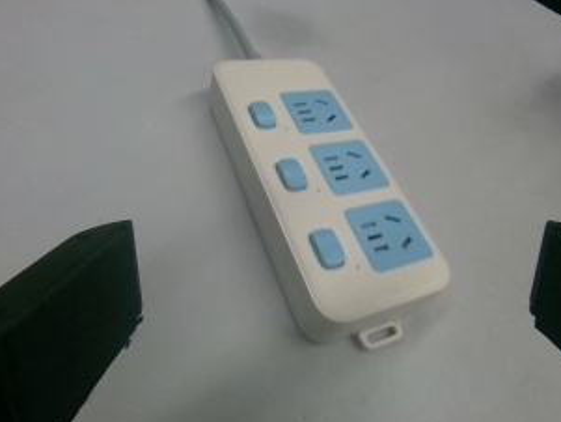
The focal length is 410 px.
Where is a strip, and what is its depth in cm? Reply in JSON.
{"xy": [332, 198], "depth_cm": 19.5}
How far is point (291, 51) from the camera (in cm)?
31.3
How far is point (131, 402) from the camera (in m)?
0.150
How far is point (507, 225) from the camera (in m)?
0.255
